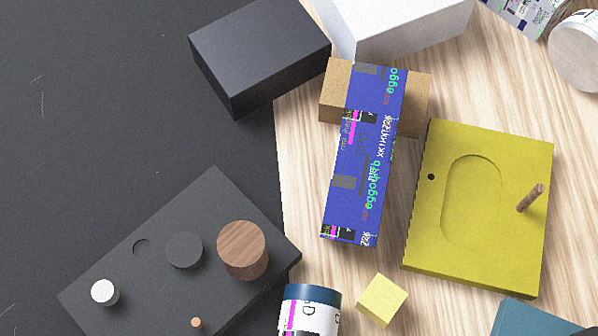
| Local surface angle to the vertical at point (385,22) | 90° |
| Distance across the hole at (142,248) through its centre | 2 centimeters |
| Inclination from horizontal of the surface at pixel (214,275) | 0° |
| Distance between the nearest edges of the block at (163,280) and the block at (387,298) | 7 centimeters |
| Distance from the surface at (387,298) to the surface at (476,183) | 16 centimeters |
